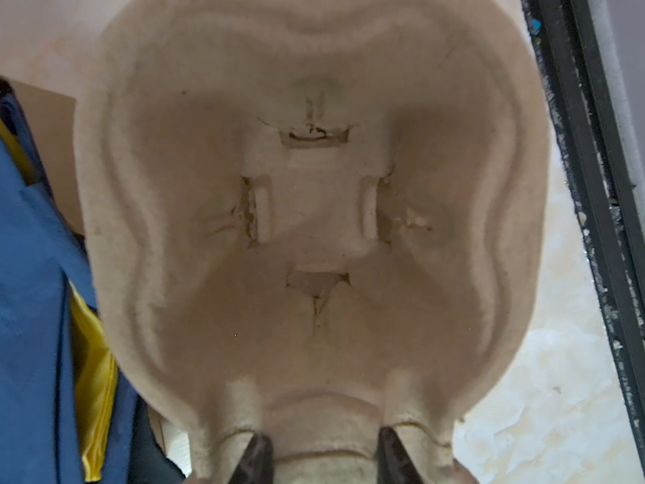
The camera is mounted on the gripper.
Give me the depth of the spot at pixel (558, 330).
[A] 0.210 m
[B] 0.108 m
[A]
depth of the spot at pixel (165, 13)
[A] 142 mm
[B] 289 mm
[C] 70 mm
[C]
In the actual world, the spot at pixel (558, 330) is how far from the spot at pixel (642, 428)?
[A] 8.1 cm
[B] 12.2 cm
[B]
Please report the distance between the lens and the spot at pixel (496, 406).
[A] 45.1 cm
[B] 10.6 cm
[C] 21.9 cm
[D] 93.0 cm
[C]
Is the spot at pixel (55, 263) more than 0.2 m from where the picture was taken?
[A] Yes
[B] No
[B]
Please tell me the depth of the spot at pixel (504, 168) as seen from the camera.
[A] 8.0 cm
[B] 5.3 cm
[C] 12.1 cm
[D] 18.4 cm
[A]
